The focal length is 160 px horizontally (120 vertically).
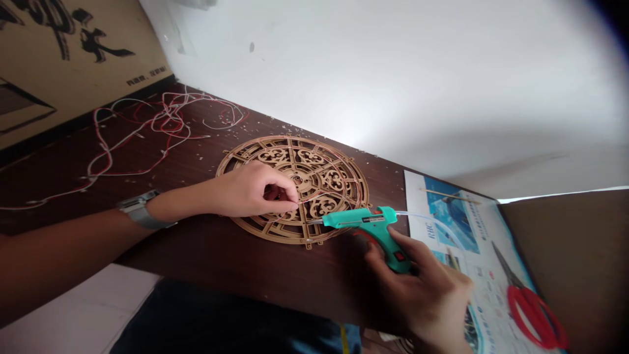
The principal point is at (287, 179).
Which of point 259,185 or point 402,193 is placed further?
point 402,193

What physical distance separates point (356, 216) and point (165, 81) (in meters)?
0.493

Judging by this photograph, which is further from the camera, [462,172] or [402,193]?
[462,172]

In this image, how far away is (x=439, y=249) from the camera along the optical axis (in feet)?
0.983

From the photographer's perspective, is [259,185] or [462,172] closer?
[259,185]

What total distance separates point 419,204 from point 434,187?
100 mm

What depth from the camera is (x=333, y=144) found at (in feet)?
1.219

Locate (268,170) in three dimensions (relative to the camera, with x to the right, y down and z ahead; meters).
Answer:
(-0.022, -0.014, 0.184)

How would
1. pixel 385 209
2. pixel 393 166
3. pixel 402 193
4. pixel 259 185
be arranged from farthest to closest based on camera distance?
1. pixel 393 166
2. pixel 402 193
3. pixel 385 209
4. pixel 259 185

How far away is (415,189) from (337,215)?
259 millimetres

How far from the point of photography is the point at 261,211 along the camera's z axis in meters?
0.184

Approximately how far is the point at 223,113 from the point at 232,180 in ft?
0.830

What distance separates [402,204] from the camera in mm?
334

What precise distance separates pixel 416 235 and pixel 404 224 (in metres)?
0.031

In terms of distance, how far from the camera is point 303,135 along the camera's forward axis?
35.7 cm

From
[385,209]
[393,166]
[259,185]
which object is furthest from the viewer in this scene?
[393,166]

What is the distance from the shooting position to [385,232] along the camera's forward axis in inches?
8.47

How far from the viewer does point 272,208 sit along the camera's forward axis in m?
0.192

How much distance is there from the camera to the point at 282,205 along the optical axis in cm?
20.3

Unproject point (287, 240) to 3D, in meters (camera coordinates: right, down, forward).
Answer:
(0.000, 0.118, 0.229)

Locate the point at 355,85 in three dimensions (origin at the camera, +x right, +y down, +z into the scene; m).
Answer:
(0.163, -0.299, 0.380)

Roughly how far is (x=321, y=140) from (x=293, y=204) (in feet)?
0.752

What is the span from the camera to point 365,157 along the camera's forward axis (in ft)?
1.241
